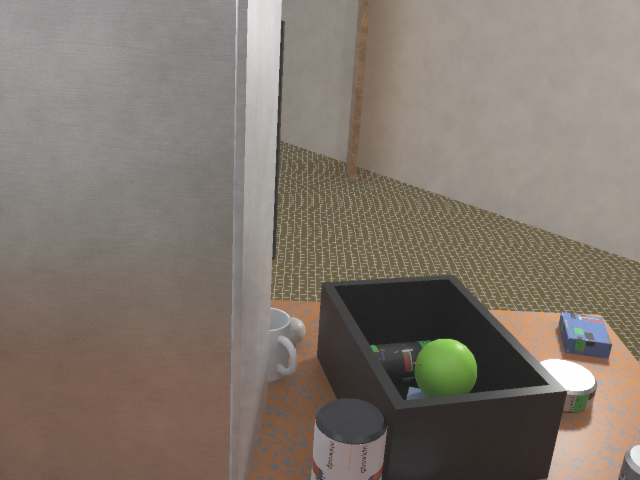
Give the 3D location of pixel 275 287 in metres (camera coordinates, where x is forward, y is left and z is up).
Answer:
(2.717, 0.170, -0.181)

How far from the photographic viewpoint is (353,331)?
34.39 inches

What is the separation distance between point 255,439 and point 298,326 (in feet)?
0.82

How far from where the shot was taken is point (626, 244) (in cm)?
318.9

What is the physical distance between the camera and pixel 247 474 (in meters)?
0.78

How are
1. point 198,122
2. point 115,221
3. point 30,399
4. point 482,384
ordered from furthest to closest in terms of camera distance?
point 482,384 > point 30,399 > point 115,221 > point 198,122

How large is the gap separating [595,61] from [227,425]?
2925mm

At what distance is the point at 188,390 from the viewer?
64.7 cm

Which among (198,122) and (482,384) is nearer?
(198,122)

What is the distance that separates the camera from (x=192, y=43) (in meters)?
0.53

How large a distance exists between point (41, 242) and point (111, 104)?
138 millimetres

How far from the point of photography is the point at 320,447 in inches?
28.28

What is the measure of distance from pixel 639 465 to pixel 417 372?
0.27 meters

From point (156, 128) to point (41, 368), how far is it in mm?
256

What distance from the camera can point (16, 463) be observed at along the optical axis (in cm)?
69.1

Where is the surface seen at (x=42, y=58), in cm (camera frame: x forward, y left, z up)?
(54.2, 21.1, 13.8)

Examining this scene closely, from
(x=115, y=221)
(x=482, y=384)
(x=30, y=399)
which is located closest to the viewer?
(x=115, y=221)

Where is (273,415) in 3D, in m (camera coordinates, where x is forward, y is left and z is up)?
(0.905, 0.059, -0.223)

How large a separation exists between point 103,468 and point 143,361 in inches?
5.18

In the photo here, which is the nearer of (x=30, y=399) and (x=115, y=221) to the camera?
(x=115, y=221)

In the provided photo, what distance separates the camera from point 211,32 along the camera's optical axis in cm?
52.7

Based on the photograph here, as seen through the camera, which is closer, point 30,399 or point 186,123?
point 186,123

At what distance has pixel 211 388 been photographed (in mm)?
644
